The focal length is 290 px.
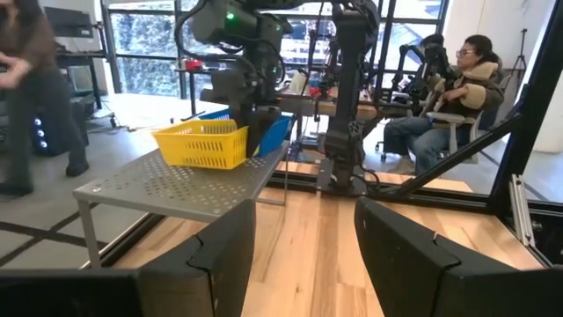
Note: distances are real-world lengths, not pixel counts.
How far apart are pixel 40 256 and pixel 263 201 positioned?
5.838 feet

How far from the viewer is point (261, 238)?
0.544 m

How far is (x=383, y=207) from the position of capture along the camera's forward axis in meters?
0.095

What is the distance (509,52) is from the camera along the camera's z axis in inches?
136.23

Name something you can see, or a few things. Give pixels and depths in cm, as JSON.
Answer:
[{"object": "table", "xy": [198, 187], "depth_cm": 39.7}]

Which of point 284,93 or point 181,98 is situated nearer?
point 284,93

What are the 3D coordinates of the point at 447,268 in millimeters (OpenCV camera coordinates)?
(34, 22, 58)

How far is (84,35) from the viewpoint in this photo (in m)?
3.786

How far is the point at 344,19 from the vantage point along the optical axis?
1.884ft

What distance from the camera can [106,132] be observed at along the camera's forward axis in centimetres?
388.6

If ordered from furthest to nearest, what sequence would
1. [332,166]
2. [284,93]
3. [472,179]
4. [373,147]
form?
1. [373,147]
2. [472,179]
3. [284,93]
4. [332,166]

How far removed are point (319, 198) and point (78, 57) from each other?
4.390 meters

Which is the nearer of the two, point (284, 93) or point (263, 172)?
point (263, 172)

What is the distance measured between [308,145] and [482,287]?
2907 mm

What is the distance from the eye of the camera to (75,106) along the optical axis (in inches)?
131.14

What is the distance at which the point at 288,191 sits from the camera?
2.387 ft

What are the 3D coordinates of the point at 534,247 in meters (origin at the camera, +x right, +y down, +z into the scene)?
(0.491, 0.169, 0.551)

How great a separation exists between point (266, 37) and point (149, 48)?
189.44 inches
